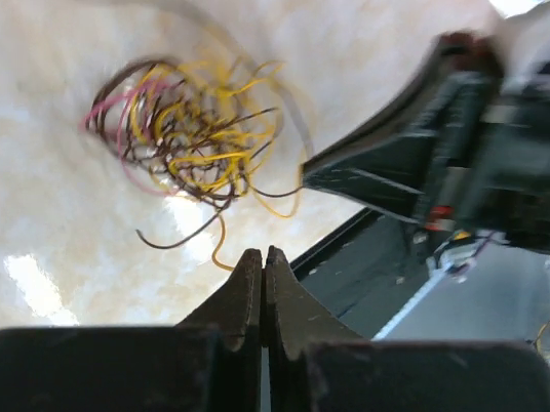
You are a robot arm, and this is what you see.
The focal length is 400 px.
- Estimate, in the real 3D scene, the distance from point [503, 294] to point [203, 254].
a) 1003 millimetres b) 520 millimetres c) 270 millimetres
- b
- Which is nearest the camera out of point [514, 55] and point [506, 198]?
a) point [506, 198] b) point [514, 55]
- b
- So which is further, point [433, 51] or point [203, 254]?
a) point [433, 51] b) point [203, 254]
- b
